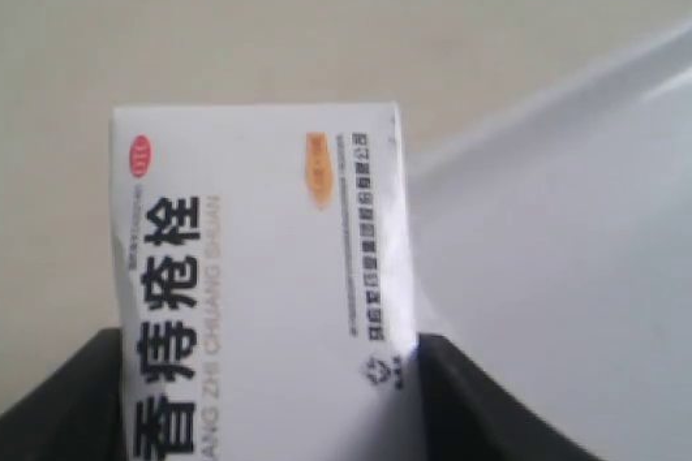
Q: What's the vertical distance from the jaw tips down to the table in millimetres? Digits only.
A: 85
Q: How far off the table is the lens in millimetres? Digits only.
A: 206
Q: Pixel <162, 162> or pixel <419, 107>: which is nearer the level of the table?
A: pixel <419, 107>
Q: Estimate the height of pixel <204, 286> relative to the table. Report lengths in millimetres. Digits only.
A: 109
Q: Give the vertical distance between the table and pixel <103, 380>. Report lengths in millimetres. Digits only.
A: 113
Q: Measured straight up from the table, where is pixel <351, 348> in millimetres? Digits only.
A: 104
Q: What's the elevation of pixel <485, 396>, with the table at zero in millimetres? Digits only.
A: 114
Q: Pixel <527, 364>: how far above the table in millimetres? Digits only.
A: 0
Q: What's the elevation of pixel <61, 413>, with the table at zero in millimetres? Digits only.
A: 124
